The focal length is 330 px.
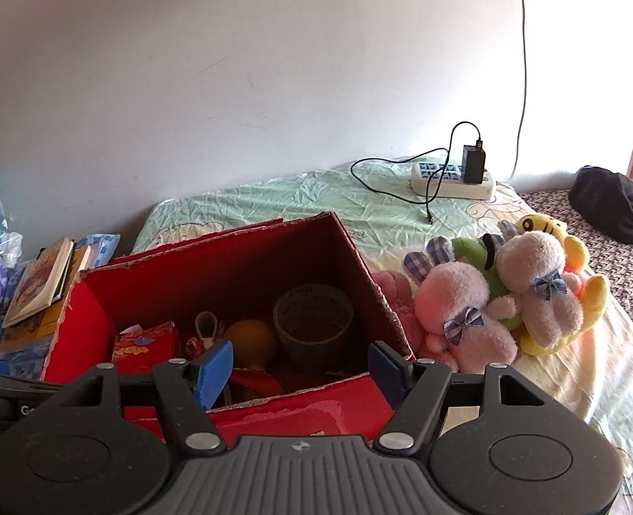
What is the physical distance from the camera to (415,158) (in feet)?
2.420

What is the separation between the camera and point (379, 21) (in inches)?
21.49

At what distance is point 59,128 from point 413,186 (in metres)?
0.786

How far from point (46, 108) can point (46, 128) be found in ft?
0.159

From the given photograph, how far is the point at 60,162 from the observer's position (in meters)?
0.579

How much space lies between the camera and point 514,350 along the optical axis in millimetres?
271

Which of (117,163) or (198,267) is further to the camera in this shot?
(117,163)

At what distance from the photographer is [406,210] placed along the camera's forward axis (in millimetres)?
574

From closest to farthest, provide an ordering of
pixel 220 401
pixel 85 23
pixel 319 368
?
1. pixel 220 401
2. pixel 319 368
3. pixel 85 23

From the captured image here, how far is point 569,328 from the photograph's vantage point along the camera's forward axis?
10.09 inches

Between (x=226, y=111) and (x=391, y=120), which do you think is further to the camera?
(x=391, y=120)

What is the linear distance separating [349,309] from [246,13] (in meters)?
0.572

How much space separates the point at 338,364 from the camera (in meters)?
0.320

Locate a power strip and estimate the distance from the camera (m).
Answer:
[448, 181], 0.584 m

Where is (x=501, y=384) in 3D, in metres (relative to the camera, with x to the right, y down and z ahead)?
(0.053, 0.036, 0.079)

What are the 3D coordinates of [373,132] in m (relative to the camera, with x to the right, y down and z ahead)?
(0.129, -0.280, 0.699)

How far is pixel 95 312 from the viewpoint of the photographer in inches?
12.49

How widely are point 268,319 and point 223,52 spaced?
51.4 cm
